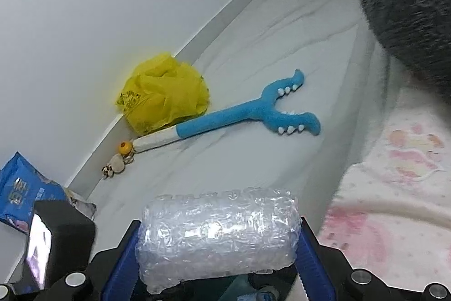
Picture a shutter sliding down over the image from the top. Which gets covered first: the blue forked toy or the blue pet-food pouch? The blue forked toy.
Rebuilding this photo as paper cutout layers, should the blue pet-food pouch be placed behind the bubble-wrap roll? Yes.
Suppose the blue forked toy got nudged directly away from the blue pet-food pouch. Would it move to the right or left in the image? Right.
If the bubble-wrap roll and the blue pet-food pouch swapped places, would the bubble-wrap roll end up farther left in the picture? Yes.
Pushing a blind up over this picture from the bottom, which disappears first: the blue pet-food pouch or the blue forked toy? The blue pet-food pouch.
